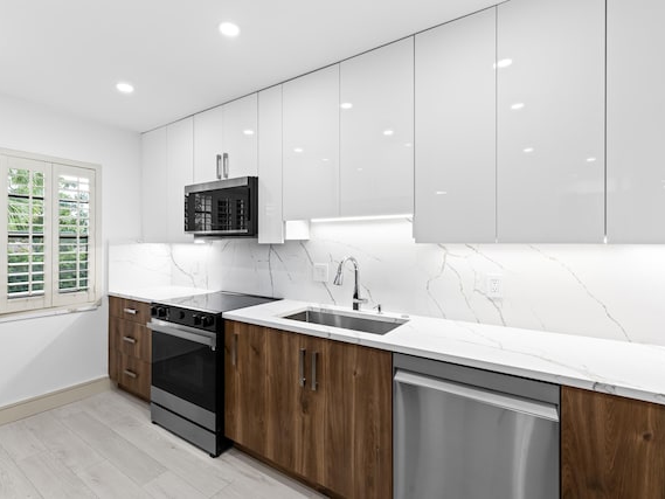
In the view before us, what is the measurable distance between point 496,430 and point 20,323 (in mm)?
3267

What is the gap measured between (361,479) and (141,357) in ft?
6.66

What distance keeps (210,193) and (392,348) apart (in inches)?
71.1

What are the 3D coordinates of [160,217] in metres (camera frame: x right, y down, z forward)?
(-1.58, -0.29, 3.19)

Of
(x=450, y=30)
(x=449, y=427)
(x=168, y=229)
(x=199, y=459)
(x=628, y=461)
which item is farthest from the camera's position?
(x=168, y=229)

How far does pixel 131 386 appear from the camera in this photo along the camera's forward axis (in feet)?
9.60

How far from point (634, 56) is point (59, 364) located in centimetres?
406

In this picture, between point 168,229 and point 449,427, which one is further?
point 168,229

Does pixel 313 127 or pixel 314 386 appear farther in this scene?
pixel 313 127

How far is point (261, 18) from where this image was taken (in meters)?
1.72

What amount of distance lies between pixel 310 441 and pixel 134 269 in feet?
8.11

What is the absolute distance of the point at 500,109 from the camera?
1624mm

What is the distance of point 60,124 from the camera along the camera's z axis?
2.85 metres

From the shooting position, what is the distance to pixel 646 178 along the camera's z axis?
1369mm

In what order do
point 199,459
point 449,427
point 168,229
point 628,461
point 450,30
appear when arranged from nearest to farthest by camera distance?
point 628,461 < point 449,427 < point 450,30 < point 199,459 < point 168,229

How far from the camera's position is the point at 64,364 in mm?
2884

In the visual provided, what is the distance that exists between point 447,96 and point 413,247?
0.84m

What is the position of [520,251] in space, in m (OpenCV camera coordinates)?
(0.96, 0.01, 1.88)

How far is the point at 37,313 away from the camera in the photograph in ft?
8.90

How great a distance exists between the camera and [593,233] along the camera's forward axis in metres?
1.45

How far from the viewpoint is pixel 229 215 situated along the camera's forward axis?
2509 millimetres

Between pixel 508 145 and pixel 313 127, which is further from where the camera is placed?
pixel 313 127

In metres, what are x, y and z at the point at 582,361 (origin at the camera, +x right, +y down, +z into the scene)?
(0.92, 0.42, 1.37)
